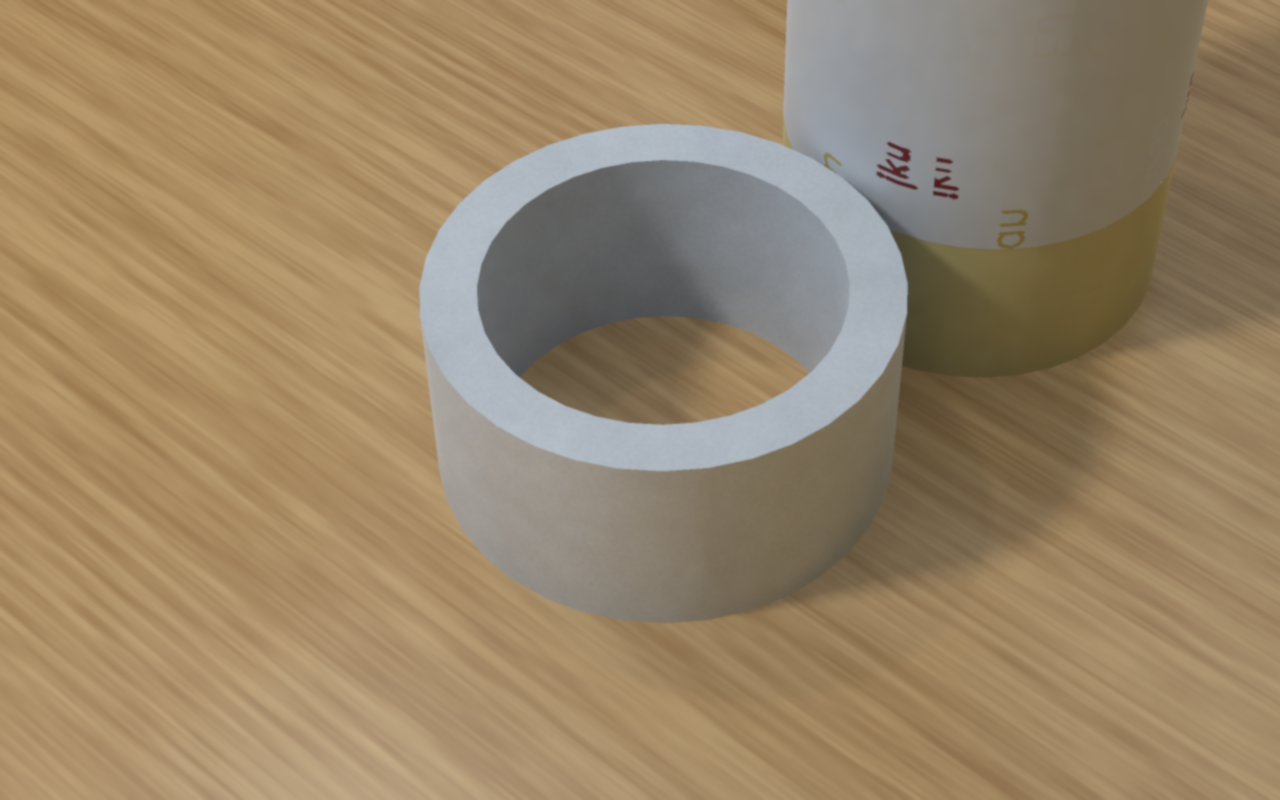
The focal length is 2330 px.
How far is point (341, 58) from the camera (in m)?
0.601
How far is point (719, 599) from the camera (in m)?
0.474
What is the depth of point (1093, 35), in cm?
45.2
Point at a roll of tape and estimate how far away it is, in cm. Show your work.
Location: (659, 256)
Edges: (663, 124), (663, 622)
Apparent size = 622 - 124 = 498 px
Real size ≈ 11.0 cm
Depth = focal length · real size / apparent size = 2330 · 11.0 / 498 = 51.5 cm
